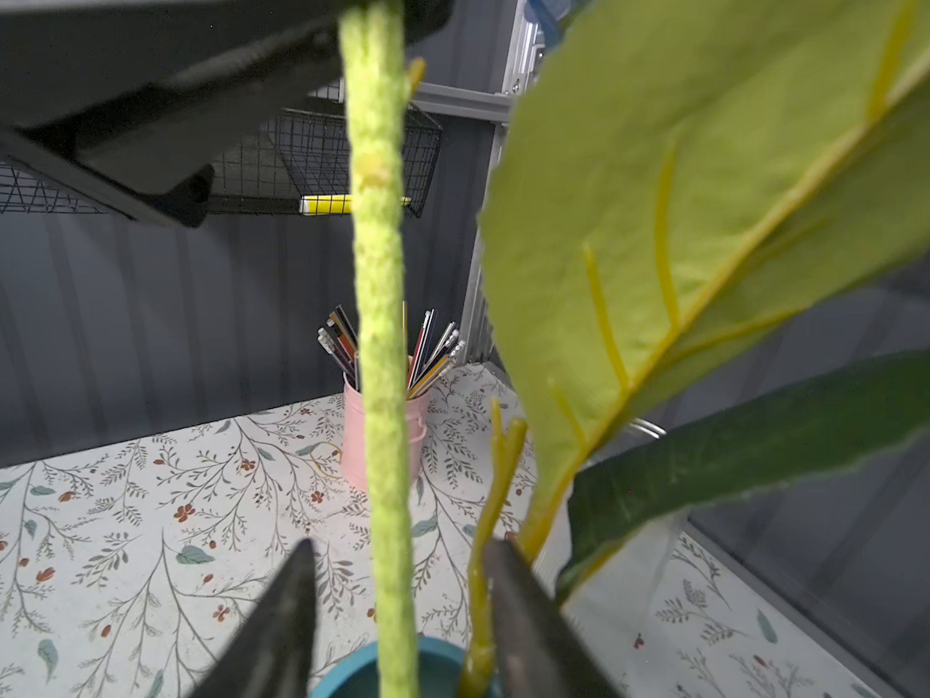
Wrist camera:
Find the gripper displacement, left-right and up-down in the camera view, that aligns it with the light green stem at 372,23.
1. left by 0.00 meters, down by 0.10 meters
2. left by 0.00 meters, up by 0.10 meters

2. left by 0.00 meters, up by 0.10 meters

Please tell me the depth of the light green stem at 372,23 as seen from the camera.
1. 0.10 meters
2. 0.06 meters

2. 0.06 meters

